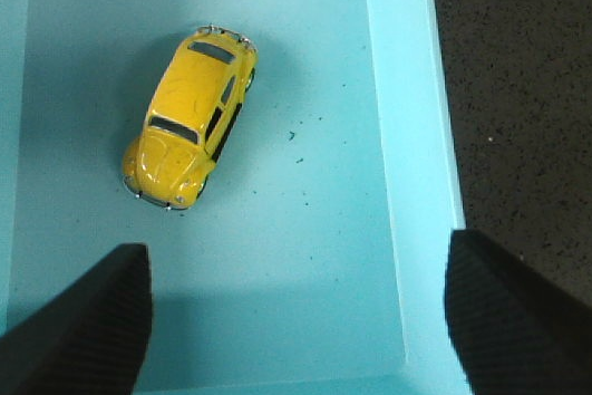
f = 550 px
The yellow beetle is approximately 47 millimeters in width.
